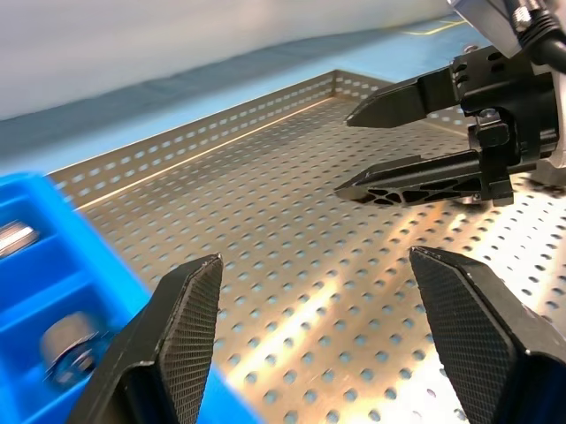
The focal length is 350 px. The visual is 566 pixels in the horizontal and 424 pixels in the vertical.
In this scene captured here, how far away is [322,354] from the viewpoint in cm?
21.3

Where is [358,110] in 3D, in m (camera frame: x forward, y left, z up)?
(0.258, -0.055, 0.077)

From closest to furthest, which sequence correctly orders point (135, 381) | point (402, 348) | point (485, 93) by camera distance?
point (135, 381), point (485, 93), point (402, 348)

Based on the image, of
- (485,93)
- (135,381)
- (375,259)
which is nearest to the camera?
(135,381)

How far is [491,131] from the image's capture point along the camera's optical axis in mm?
164

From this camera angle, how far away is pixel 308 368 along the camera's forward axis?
0.206m

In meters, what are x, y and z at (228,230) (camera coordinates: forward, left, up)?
(0.304, 0.048, -0.014)

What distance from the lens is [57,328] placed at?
18.9 cm

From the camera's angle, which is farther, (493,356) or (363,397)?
(363,397)

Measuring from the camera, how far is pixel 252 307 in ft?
0.792

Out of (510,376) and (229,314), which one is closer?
(510,376)

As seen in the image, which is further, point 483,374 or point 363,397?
point 363,397

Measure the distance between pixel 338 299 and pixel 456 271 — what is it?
0.170 m

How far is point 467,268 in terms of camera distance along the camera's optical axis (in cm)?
8.0

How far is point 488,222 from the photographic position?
1.007 ft

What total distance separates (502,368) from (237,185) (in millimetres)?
312

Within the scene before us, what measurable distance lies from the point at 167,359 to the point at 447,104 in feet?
0.711

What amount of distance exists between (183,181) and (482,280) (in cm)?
32.9

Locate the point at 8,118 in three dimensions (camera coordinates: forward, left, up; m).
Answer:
(0.449, 0.361, 0.127)

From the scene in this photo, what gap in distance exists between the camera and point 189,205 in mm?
334

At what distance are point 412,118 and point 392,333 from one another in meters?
0.144

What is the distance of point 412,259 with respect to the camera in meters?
0.110

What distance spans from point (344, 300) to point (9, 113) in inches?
19.30
